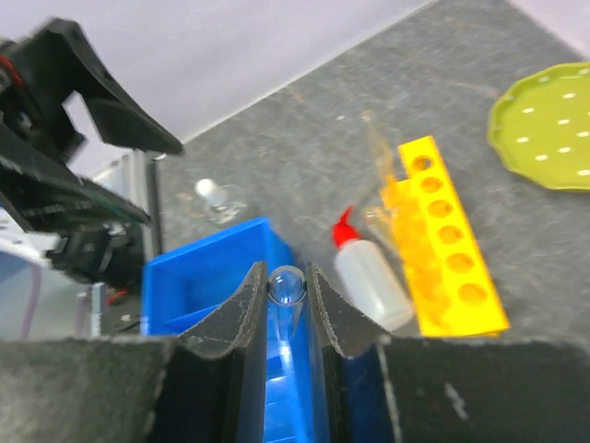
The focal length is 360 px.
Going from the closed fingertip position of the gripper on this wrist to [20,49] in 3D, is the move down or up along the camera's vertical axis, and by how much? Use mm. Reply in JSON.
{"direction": "up", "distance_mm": 134}

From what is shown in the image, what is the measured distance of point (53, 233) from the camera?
0.876ft

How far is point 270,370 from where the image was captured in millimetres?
462

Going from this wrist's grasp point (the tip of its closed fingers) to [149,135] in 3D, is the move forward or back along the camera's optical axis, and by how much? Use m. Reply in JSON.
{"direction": "forward", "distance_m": 0.156}

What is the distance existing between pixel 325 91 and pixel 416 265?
37.6 cm

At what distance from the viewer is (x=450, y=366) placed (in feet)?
0.106

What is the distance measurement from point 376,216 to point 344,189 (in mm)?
70

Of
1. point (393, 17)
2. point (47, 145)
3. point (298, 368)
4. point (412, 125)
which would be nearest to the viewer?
point (47, 145)

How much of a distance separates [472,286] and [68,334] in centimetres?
65.7

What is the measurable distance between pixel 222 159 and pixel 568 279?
555mm

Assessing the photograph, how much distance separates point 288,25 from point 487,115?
1.328 feet

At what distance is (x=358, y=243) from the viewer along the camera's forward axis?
1.460 feet

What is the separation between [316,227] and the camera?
538 millimetres

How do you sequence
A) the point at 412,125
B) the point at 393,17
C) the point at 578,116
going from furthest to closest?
1. the point at 393,17
2. the point at 412,125
3. the point at 578,116

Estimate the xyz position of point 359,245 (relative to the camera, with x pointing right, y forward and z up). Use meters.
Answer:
(0.082, 0.443, -0.029)

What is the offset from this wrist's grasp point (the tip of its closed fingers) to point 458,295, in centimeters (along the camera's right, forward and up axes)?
(15.7, 18.8, -4.8)

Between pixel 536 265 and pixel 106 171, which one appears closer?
pixel 536 265

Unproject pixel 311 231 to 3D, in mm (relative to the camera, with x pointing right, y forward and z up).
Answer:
(26, 538, -13)

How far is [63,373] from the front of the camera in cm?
3.2

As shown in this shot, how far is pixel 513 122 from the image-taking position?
48.0 centimetres

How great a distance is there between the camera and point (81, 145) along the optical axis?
30.9 cm

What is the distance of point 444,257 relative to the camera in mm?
357

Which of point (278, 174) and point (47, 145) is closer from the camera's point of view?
point (47, 145)

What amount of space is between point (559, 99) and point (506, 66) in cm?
10.0

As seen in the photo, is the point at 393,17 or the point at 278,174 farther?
the point at 393,17

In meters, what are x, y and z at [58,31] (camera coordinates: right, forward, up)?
(-0.165, 0.251, 0.134)

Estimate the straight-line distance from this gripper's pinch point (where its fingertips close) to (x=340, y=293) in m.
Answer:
0.343
